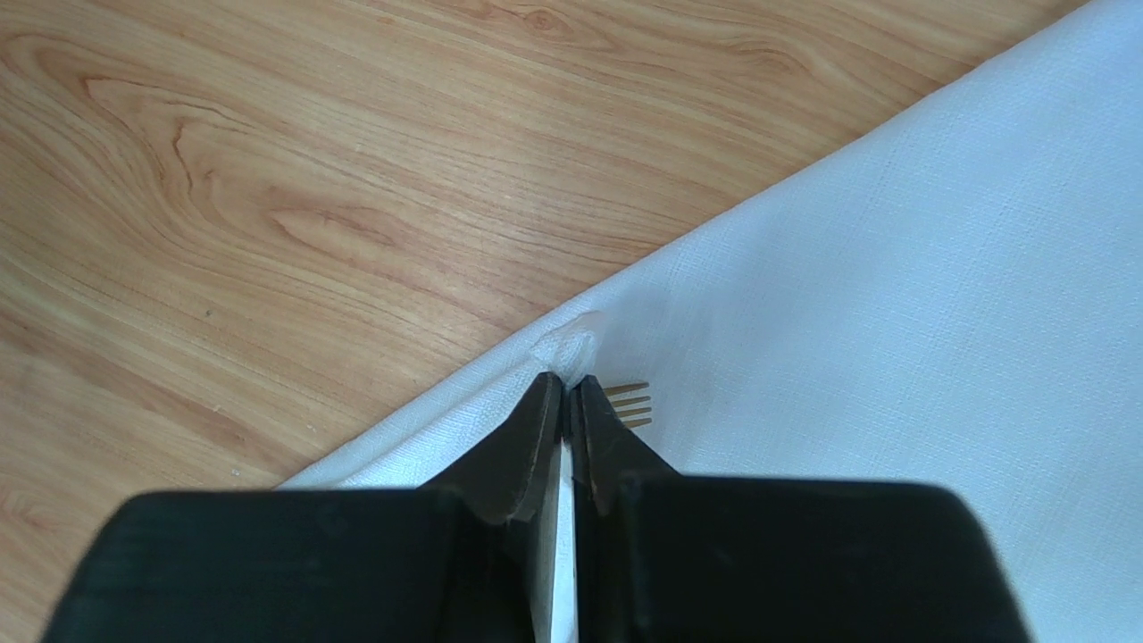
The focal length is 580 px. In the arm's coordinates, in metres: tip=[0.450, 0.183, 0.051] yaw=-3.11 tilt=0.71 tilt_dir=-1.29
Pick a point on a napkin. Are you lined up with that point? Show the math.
Napkin: at (872, 335)
Spot straight below the gripper: (578, 363)
Gap right in the picture: about 0.082 m
Gap up in the picture: about 0.009 m
Picture right, in the arm's axes = (cos(yaw), sin(yaw)) = (cos(-3.11), sin(-3.11)) = (-1.000, -0.032)
Picture up, in the arm's axes = (-sin(yaw), cos(yaw)) = (0.032, -1.000)
Move = gap right * picture right + gap up * picture up = 0.082 * (-1.000, -0.032) + 0.009 * (0.032, -1.000) = (-0.082, -0.012) m
Target = tip + move = (0.450, 0.183) + (-0.082, -0.012) = (0.368, 0.171) m
Length of the move = sqrt((-0.082)^2 + (-0.012)^2) = 0.083 m
Lined up (within 0.02 m)? 0.083 >= 0.02, so no
